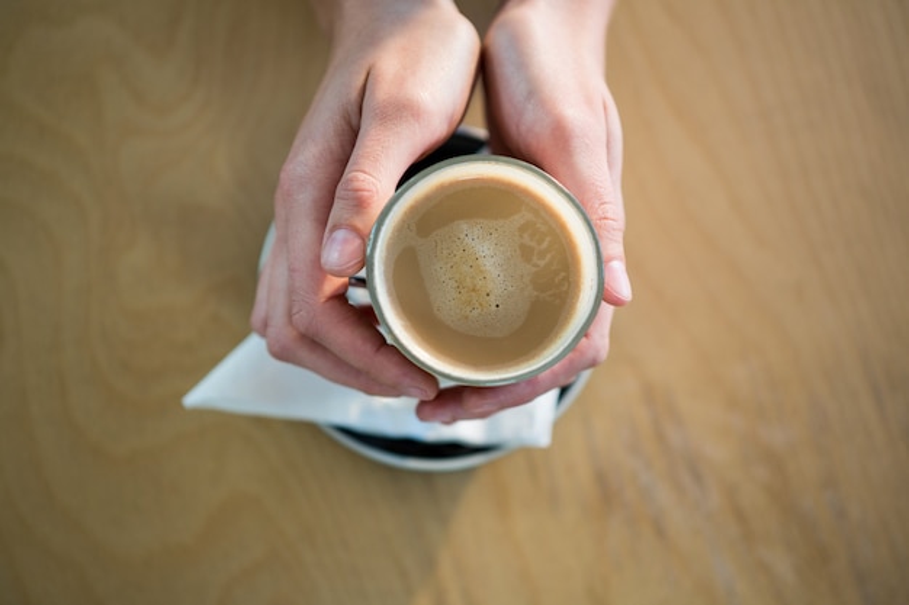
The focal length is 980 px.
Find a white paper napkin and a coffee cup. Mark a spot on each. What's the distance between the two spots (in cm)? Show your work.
White paper napkin: pixel (352, 406), depth ≈ 43.9 cm
Coffee cup: pixel (485, 272), depth ≈ 35.9 cm
Gap in the image plane ≈ 8.2 cm
Depth gap = 43.9 - 35.9 = 8.0 cm
Straight-line distance = sqrt(gap in the image plane^2 + depth gap^2) = sqrt(8.2^2 + 8.0^2) = 11.5 cm
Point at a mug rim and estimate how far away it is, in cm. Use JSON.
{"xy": [474, 375], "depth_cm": 34.4}
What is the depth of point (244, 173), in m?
0.48
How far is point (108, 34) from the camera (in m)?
0.50
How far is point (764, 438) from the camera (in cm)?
48.1
